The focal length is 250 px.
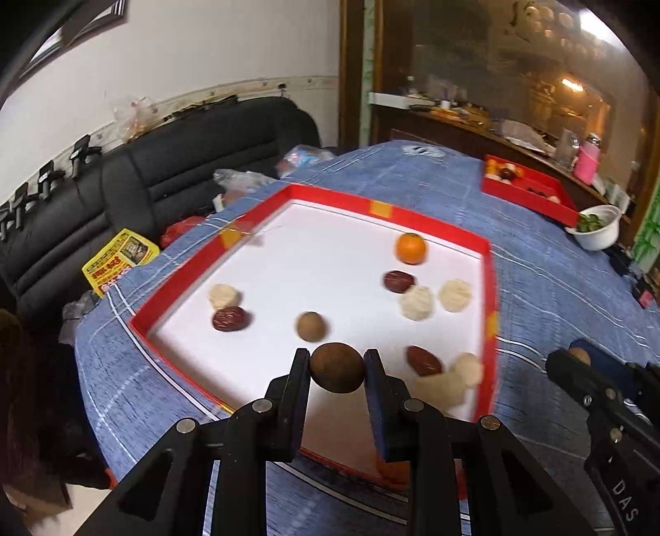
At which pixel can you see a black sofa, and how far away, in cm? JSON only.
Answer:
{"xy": [164, 173], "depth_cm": 77.2}

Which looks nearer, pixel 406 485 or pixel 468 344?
pixel 406 485

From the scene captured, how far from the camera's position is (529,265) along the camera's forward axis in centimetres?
26.5

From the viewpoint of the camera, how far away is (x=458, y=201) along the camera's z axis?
0.374m

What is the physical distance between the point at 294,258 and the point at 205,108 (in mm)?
1165

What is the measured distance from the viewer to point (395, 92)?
90.7 cm

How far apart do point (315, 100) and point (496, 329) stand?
160.7 centimetres

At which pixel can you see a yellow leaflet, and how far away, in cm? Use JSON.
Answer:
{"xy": [120, 260], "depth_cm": 58.6}

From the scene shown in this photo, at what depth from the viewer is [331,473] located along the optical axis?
0.408 ft

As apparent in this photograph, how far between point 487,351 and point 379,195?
275 millimetres

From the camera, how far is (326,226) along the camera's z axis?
0.290 metres

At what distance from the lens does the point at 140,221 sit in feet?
2.469

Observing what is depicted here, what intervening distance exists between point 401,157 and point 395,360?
0.500 meters

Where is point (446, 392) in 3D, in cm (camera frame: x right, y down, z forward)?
(7.2, 6.2, 13.9)

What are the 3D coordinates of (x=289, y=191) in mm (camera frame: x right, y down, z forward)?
(-55, -135, 316)

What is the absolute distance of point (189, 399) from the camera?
147 millimetres

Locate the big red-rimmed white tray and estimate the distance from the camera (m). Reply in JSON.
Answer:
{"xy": [325, 196], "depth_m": 0.309}

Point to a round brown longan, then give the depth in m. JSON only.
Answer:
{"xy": [337, 368], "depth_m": 0.107}

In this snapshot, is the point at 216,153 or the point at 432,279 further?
the point at 216,153

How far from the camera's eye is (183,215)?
85.0 cm

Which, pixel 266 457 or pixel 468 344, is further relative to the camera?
pixel 468 344
